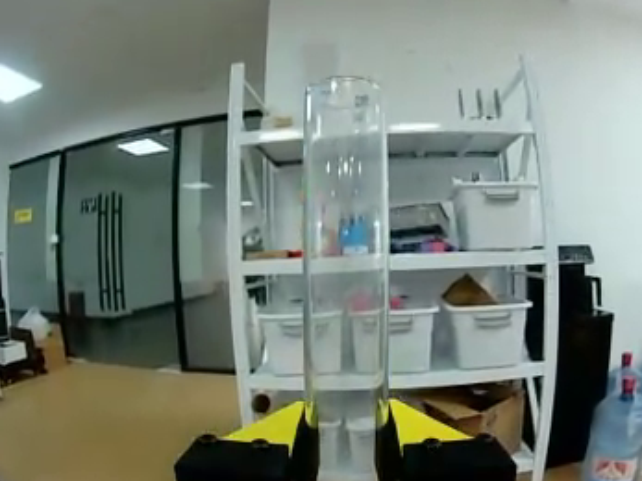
(1) Report the point-to-point distance between the surface at (x=180, y=39) and the surface at (x=73, y=280). Answer in a sentence.
Solution: The real-world distance between the surface at (x=180, y=39) and the surface at (x=73, y=280) is approximately 2.63 m.
(2) Estimate how far the surface at (x=163, y=121) lies from the surface at (x=193, y=10) in the physical scene. Answer in a sentence.
Solution: Taking depth into account, the surface at (x=193, y=10) and the surface at (x=163, y=121) are 1.40 m apart.
(3) Depth-wise, how much farther is the surface at (x=163, y=121) than the surface at (x=419, y=139)? Answer in a sentence.
Solution: The surface at (x=163, y=121) is farther from the camera than the surface at (x=419, y=139) by 1.90 m.
(4) For this image, is the camera closer to the surface at (x=491, y=274) or not, when compared with the surface at (x=628, y=480)?
Solution: no
